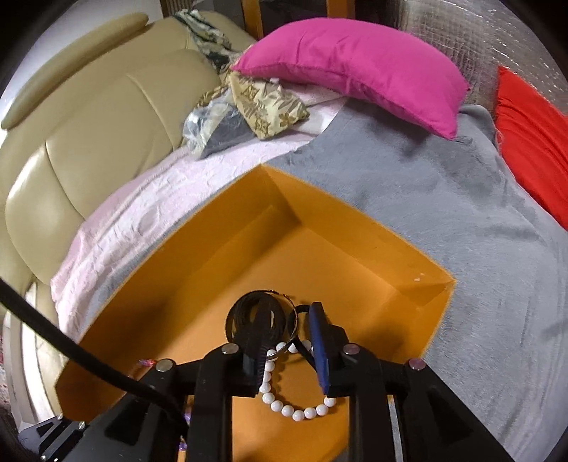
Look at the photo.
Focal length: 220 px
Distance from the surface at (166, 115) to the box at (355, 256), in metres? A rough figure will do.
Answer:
About 0.46 m.
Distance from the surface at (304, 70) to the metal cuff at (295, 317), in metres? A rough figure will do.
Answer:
About 0.33 m.
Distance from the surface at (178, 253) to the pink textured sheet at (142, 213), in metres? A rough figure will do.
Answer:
About 0.17 m.
